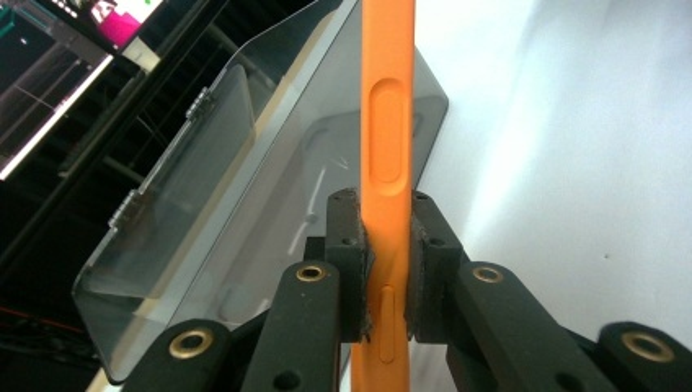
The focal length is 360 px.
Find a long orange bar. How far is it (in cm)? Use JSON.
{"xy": [381, 355], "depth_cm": 8.8}
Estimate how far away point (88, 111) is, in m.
1.276
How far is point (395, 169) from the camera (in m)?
0.087
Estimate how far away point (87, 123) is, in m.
1.284
